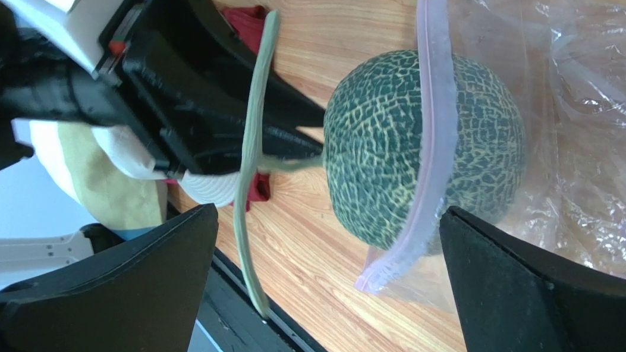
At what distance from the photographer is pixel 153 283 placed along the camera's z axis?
0.097m

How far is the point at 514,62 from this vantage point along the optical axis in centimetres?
23.7

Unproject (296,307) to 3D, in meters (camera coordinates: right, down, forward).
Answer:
(-0.018, 0.151, 0.446)

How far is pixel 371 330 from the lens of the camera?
14.37 inches

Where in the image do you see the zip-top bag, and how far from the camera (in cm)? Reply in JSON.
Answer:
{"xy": [613, 134], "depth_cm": 20.5}

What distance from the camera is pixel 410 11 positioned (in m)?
0.285

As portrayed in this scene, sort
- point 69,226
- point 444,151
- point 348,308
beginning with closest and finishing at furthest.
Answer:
point 444,151
point 348,308
point 69,226

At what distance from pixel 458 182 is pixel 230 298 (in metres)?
0.467

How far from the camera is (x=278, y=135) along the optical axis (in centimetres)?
22.9

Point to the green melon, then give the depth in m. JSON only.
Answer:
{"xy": [398, 152], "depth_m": 0.171}

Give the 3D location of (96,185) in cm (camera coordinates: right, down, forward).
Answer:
(-32.7, 1.5, 58.7)

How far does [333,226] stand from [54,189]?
753mm

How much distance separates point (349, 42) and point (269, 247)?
26.2cm

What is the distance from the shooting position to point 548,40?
0.221m

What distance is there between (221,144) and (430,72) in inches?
5.28

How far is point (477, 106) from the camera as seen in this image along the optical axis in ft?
0.558

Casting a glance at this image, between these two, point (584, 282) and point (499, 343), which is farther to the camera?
point (499, 343)

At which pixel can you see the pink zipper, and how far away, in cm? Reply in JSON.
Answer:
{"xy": [429, 116], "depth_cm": 15.6}

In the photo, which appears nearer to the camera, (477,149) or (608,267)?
(477,149)

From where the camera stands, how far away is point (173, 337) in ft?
0.357
